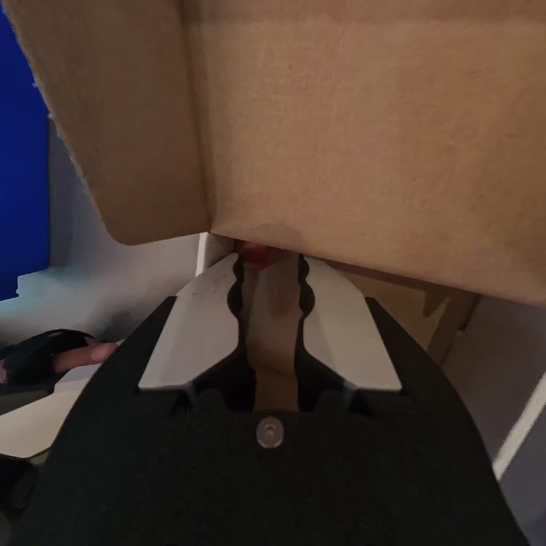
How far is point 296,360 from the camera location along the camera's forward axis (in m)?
0.078

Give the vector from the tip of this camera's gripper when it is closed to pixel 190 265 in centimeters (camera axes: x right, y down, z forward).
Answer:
(-6.5, 0.4, 4.0)

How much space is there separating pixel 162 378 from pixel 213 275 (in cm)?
5.1

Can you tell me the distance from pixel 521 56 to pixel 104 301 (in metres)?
0.280

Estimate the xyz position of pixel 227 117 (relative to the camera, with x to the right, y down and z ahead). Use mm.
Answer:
(-16, -55, 81)

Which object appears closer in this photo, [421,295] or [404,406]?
[404,406]

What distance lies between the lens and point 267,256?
14.3 cm

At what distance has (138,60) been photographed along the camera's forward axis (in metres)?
0.061

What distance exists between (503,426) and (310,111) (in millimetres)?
147

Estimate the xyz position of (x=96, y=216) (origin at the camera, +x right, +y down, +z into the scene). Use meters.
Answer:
(-0.153, -0.049, 0.199)

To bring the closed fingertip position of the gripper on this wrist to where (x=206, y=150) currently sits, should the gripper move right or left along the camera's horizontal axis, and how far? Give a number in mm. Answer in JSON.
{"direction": "left", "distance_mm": 25}

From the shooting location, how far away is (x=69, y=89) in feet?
0.171

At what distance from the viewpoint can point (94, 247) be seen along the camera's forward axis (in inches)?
8.13

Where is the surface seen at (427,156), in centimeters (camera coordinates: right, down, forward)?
(4.6, -3.5, 6.8)

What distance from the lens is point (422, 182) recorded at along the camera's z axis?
0.237 ft

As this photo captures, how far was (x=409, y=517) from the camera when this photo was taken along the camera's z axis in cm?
3.9

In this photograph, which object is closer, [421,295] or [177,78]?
[177,78]

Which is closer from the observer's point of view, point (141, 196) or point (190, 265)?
point (141, 196)

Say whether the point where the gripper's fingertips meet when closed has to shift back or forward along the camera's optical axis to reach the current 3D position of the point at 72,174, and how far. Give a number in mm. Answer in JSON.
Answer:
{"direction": "forward", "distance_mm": 54}

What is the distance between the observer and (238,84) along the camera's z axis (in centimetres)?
7.5

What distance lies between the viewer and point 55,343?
0.131 meters

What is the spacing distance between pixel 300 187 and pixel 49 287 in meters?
0.281

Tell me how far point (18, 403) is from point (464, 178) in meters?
0.198

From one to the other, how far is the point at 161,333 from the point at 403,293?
137 mm

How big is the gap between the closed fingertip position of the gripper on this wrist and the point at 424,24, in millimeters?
108

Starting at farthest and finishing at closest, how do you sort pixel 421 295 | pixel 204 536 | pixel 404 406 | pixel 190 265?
1. pixel 190 265
2. pixel 421 295
3. pixel 404 406
4. pixel 204 536

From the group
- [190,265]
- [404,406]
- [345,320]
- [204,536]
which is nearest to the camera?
[204,536]
